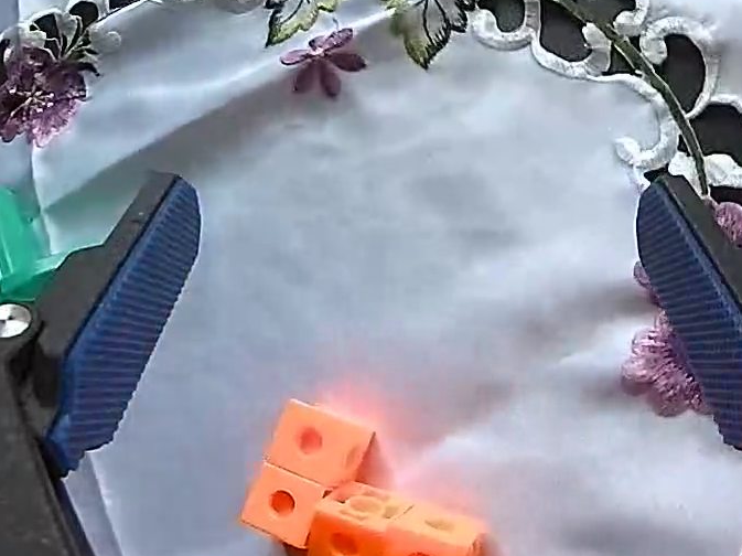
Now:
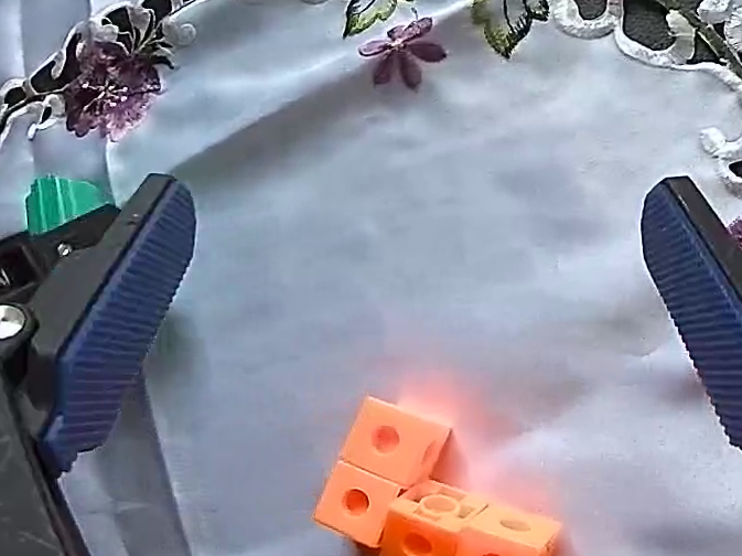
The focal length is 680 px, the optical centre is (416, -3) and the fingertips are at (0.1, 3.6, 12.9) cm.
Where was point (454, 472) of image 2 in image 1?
[378, 474]
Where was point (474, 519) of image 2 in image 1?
[400, 519]
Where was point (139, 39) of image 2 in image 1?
[66, 45]
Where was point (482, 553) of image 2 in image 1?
[409, 552]
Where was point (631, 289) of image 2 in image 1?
[550, 293]
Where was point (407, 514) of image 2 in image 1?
[333, 515]
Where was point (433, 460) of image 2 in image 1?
[357, 462]
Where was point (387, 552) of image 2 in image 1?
[314, 552]
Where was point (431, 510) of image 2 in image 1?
[357, 510]
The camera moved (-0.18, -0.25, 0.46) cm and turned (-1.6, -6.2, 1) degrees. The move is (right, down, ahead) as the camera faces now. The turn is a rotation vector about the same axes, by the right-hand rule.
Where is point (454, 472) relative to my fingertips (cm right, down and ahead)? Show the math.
Match in image 1: (378, 474)
Lens distortion: large, but it has little effect on this depth
Corrected for the turn = (378, 474) rotated by (1.6, 6.2, -1) degrees = (460, 446)
Parallax in y = 446 − 472 = -26 px
Pixels from centre = 446 − (-3) = 449 px
Depth = (focal length × move down − pixels from centre × move ahead) / parallax = (680 × (-0.25) − 449 × 0.46) / (-26) = (-170 − 206.54) / (-26) = -376.54 / (-26) = 14.5 cm
Right of the camera ≈ 1.0 cm
Down from the camera ≈ 12.4 cm
From the fingertips = (right, down, depth) − fingertips = (1.0, 12.4, 14.5) − (0.1, 3.6, 12.9) = (0.9, 8.8, 1.6) cm
Between the fingers? no
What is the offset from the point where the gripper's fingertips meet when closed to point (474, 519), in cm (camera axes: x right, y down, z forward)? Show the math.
Match in image 1: (400, 519)
Lens distortion: too large to triangulate
Depth ≈ 12.9 cm
Right of the camera ≈ 1.4 cm
Down from the camera ≈ 12.7 cm
From the fingertips = (right, down, depth) − fingertips = (1.4, 12.7, 12.9) − (0.1, 3.6, 12.9) = (1.3, 9.1, 0.0) cm
Between the fingers? no
